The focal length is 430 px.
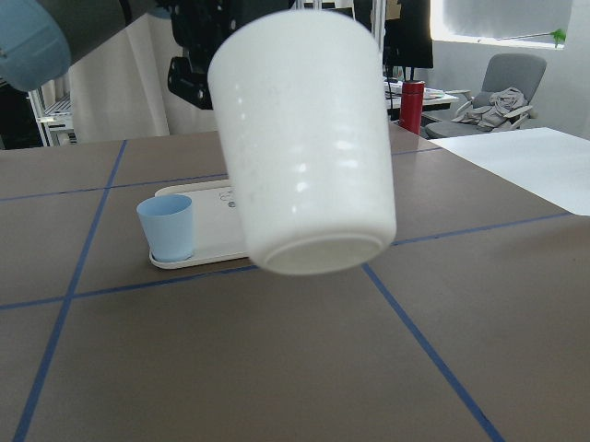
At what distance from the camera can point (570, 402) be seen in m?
0.386

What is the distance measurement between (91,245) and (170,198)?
0.541 feet

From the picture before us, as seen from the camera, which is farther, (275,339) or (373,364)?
(275,339)

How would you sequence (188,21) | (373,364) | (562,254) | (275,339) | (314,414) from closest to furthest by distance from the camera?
(188,21)
(314,414)
(373,364)
(275,339)
(562,254)

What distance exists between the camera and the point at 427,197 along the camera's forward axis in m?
0.805

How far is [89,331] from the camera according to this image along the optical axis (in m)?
0.496

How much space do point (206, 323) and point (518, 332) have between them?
35.3 cm

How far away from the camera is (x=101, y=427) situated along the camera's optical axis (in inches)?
14.96

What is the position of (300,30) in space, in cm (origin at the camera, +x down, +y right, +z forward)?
(-8.9, 0.2, 20.1)

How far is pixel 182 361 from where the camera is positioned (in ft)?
1.475

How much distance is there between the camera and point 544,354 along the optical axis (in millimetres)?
440

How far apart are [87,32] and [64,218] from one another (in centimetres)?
51.3

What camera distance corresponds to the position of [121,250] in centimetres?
66.4

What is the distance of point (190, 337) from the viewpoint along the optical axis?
483mm

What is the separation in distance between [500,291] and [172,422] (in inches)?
16.19

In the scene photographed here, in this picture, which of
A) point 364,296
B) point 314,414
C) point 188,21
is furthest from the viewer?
point 364,296

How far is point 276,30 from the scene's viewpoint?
0.201 metres

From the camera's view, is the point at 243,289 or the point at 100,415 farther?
the point at 243,289

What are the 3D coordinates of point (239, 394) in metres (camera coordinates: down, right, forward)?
(0.168, -0.055, 0.409)

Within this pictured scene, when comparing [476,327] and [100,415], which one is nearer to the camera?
[100,415]

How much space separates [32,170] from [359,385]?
3.172 ft

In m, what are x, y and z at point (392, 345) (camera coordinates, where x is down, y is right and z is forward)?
(0.136, 0.104, 0.460)

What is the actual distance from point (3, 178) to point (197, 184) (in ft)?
1.600
